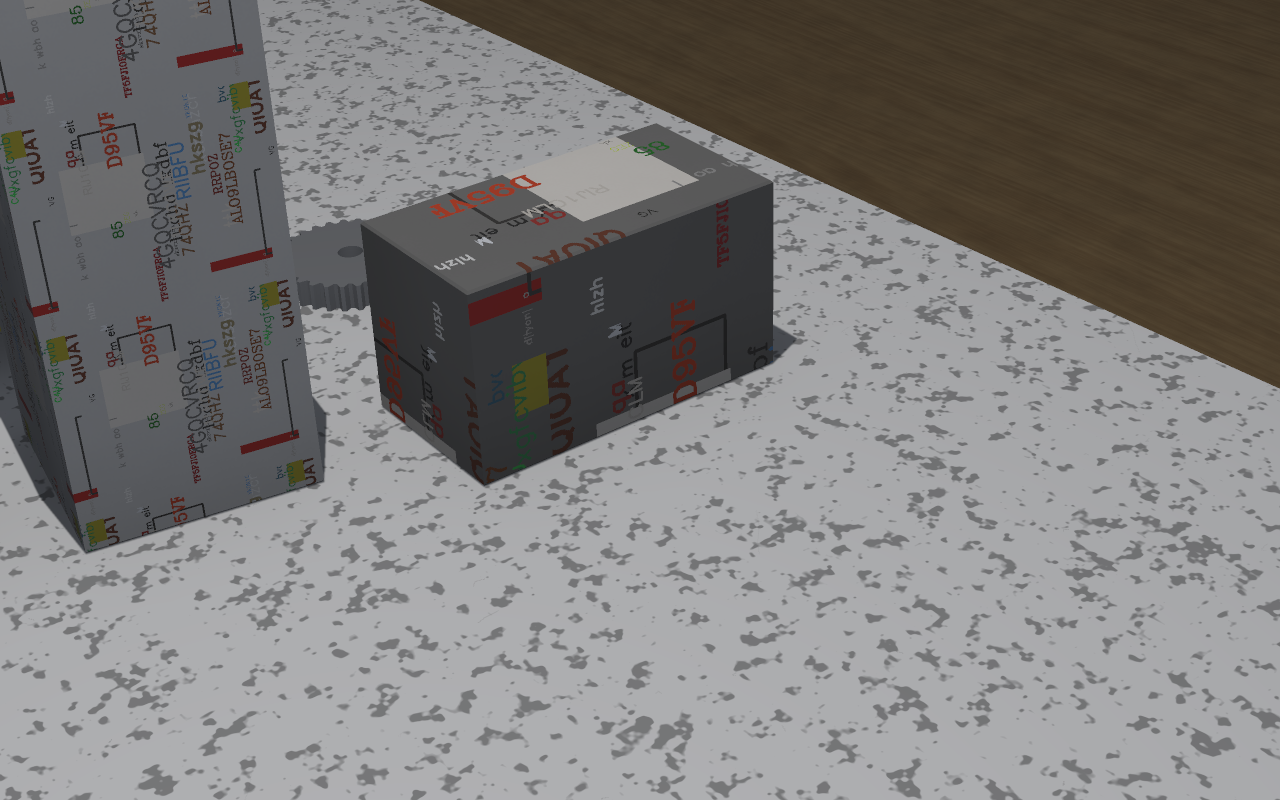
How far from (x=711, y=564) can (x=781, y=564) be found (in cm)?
2.0

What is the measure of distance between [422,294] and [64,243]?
0.109 m

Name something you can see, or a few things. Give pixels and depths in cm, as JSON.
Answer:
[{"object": "box", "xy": [570, 297], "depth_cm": 60.0}]

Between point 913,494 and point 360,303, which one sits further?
point 360,303

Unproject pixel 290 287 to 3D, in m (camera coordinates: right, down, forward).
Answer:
(-0.102, -0.033, 0.579)

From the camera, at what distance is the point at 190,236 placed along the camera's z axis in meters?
0.556

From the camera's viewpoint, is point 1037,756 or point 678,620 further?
point 678,620

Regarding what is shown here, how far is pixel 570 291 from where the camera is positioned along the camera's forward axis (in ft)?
1.965

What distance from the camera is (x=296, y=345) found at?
23.17 inches

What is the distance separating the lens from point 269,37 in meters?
0.945

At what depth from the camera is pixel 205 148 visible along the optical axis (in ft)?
1.792

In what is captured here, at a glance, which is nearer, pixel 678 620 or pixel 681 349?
pixel 678 620

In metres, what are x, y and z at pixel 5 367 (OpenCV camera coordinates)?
(-0.219, -0.011, 0.683)

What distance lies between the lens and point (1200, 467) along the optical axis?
0.607 m

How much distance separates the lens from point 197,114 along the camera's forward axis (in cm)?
54.1

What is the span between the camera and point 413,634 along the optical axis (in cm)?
54.9

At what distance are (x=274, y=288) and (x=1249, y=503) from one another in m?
0.295

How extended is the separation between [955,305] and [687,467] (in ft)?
0.453
